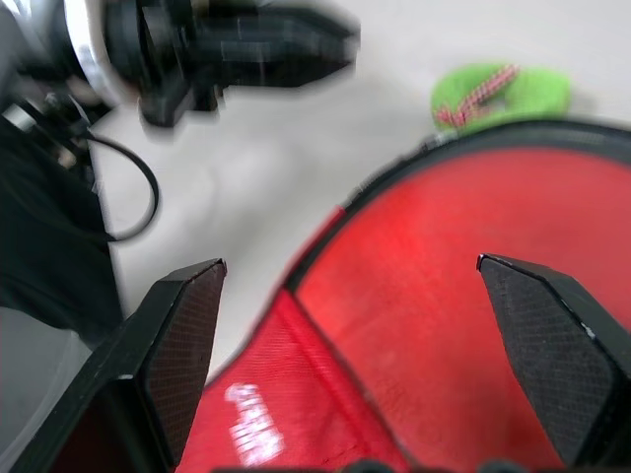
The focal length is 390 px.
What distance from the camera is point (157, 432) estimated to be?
0.210 ft

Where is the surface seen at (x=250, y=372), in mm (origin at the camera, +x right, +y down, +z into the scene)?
(-29, 66, 187)

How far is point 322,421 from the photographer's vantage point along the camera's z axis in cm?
16.2

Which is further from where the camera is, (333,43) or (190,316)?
(333,43)

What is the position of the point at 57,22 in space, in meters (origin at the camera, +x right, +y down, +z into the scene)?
(-0.108, -0.091, 0.163)

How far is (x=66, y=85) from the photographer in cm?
18.3

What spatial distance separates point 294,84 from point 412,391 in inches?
5.86

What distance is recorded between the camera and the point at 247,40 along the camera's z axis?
0.169m

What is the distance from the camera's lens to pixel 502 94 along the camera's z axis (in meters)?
0.233

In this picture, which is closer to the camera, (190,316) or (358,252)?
(190,316)

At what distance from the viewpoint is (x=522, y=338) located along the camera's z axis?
0.085 meters

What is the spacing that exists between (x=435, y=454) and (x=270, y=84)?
17.3cm

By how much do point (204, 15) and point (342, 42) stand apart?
6.3cm

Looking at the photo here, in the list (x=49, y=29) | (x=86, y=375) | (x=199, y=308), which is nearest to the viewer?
(x=86, y=375)

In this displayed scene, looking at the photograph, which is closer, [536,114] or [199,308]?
[199,308]

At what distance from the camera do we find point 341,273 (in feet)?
0.655

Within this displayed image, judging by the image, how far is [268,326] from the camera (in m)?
0.197

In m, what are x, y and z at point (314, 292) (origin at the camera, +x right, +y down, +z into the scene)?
(0.002, 0.029, 0.200)

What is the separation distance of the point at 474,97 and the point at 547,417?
21.3 cm

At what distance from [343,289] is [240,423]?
0.257ft

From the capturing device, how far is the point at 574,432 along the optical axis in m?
0.069

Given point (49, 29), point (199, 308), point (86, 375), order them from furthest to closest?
point (49, 29)
point (199, 308)
point (86, 375)

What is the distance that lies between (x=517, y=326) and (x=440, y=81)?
0.710 ft
